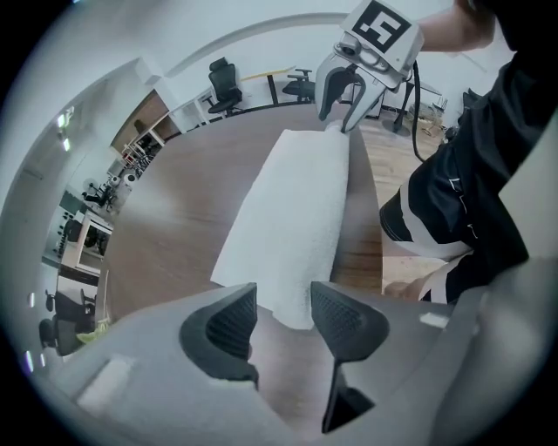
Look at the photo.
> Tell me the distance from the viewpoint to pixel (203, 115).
~176.9 centimetres
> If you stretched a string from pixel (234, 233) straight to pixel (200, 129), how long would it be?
~49.2 centimetres
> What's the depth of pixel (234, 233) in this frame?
~17.4 centimetres
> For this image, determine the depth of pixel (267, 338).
~11.2 centimetres
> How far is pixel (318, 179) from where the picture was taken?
~17.6 centimetres
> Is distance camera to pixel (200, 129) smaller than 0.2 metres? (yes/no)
no
